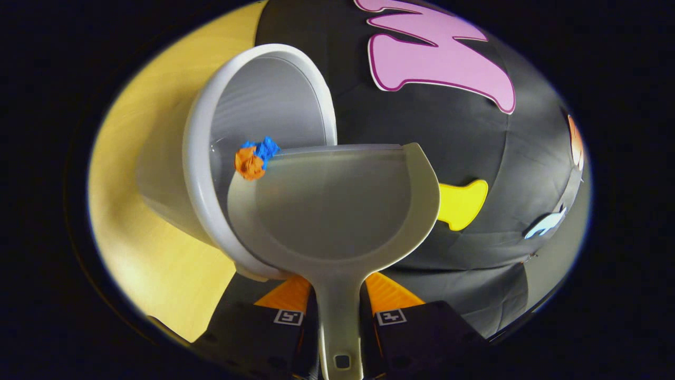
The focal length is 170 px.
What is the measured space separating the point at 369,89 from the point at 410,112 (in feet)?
0.294

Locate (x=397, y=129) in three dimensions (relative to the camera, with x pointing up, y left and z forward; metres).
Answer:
(0.142, -0.115, 0.289)

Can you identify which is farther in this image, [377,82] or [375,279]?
[377,82]

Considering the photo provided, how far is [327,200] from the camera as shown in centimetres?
15.9

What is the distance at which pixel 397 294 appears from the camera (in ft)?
0.284

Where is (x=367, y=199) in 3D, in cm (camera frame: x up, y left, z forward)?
(-0.6, -2.7, 15.6)

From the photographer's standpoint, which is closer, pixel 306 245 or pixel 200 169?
pixel 200 169

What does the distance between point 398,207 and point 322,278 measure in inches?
3.84

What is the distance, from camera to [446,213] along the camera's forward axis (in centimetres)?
33.4

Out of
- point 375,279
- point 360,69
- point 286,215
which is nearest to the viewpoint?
point 375,279

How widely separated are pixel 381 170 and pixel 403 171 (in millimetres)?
24

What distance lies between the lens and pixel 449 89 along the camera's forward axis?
0.192 meters

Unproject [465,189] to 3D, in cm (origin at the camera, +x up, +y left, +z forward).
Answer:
(1.1, -27.3, 28.6)

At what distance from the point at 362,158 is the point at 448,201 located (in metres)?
0.273

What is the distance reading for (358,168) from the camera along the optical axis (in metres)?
0.166

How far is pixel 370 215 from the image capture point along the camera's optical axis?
15.1cm

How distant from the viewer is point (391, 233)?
144 mm

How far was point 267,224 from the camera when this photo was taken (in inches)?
6.04

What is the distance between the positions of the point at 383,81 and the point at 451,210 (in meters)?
0.340

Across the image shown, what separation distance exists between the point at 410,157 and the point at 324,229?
12.2 centimetres

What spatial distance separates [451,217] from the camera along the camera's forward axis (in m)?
0.335

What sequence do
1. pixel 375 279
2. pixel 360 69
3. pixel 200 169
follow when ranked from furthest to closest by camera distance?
pixel 360 69 → pixel 375 279 → pixel 200 169

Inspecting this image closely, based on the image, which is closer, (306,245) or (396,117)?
(306,245)
